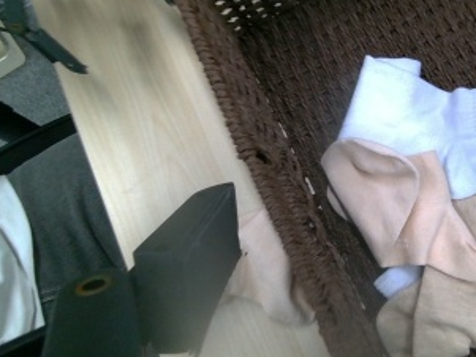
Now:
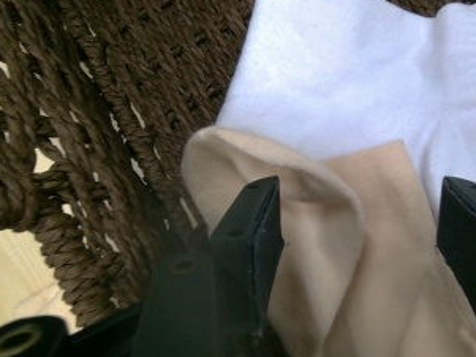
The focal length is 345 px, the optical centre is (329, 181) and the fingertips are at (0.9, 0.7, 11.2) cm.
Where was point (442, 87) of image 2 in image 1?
[454, 127]
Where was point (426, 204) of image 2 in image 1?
[445, 181]
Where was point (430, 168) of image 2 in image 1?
[447, 165]
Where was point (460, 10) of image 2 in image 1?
[465, 91]
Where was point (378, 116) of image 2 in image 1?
[422, 139]
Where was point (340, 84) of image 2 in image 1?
[402, 122]
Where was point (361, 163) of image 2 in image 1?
[416, 160]
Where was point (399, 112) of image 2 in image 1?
[432, 138]
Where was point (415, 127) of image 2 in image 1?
[440, 146]
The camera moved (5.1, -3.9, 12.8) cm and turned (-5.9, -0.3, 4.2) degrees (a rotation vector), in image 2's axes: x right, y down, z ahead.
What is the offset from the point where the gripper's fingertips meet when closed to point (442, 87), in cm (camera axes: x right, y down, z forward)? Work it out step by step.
Match in image 1: (454, 127)
Lens distortion: small, but the shift is too small to rely on once the turn is undone
Estimated depth ≈ 13.3 cm
Right of the camera = (x - centre x) · depth / focal length = (442 - 329) · 13.3 / 345 = 4.4 cm
Down from the camera = (y - centre y) · depth / focal length = (87 - 181) · 13.3 / 345 = -3.6 cm
From the fingertips = (right, down, depth) - fingertips = (4.4, -3.6, 13.3) - (0.9, 0.7, 11.2) = (3.5, -4.3, 2.1) cm
Between the fingers? no
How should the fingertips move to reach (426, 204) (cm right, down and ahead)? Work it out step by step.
Match in image 1: (445, 181)
Lens distortion: small
Corrected for the turn = (445, 181) rotated by (5.9, 0.3, -4.2) degrees = (446, 137)
Parallax in y = 137 - 204 = -67 px
Pixels from centre = 137 - 181 = -44 px
Depth = (focal length · move down - pixels from centre · move ahead) / parallax = (345 · (-3.9) - (-44) · 12.8) / (-67) = (-1345.5 - (-563.2)) / (-67) = -782.3 / (-67) = 11.7 cm
Right of the camera = (x - centre x) · depth / focal length = (426 - 329) · 11.7 / 345 = 3.3 cm
Down from the camera = (y - centre y) · depth / focal length = (204 - 181) · 11.7 / 345 = 0.8 cm
From the fingertips = (right, down, depth) - fingertips = (3.3, 0.8, 11.7) - (0.9, 0.7, 11.2) = (2.4, 0.1, 0.5) cm
Between the fingers? maybe
